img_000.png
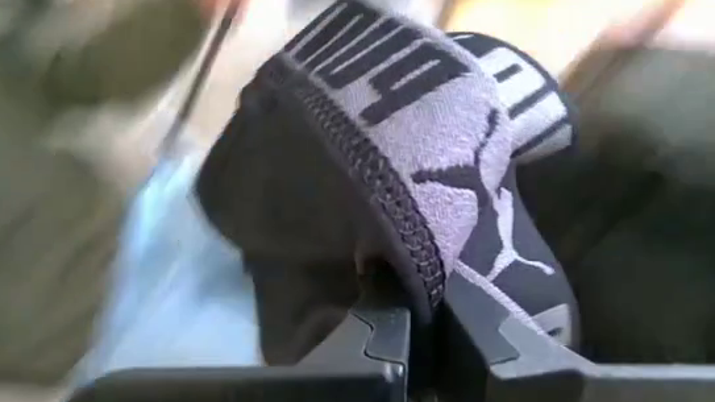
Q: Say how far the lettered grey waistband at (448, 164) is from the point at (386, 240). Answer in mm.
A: 23 mm
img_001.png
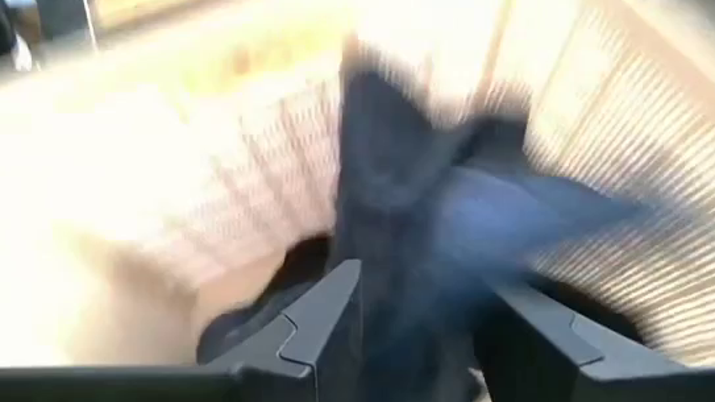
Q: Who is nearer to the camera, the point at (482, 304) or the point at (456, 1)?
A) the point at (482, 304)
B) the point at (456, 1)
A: A) the point at (482, 304)
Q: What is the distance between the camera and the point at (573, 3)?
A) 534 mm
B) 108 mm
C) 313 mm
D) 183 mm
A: D) 183 mm
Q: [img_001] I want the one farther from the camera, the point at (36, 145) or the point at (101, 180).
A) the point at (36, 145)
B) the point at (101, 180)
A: B) the point at (101, 180)
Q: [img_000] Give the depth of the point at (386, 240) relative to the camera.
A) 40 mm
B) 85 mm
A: B) 85 mm
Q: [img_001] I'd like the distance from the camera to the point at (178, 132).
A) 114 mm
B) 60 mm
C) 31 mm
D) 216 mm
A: D) 216 mm
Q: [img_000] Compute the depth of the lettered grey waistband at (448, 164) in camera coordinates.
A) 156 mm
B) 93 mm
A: B) 93 mm
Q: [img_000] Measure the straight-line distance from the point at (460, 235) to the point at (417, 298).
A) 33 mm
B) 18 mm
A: B) 18 mm
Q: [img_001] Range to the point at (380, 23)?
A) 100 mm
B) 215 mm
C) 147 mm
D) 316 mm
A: B) 215 mm
